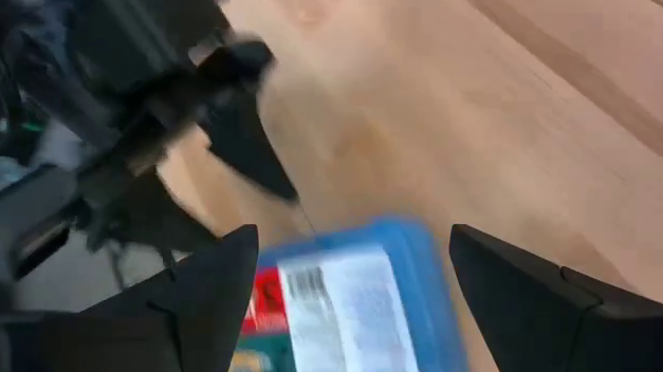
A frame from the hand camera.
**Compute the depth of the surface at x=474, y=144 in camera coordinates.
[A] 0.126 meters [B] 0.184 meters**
B

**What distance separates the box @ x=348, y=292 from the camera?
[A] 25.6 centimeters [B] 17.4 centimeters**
B

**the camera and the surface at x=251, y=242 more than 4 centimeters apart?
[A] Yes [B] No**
A

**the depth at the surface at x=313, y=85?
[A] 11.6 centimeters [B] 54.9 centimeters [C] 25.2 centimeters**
C

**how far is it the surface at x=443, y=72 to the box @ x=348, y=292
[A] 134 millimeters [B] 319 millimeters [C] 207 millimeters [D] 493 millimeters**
A

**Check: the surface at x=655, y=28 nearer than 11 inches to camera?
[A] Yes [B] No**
A

